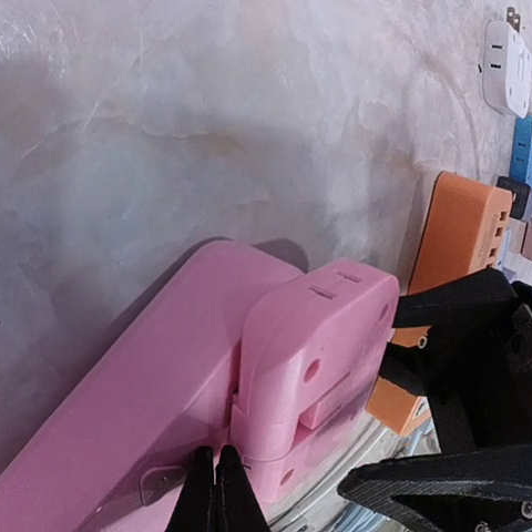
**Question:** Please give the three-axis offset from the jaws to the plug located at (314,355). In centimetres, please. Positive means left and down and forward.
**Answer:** -2.1, -3.5, 0.2

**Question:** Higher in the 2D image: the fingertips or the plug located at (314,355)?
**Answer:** the plug located at (314,355)

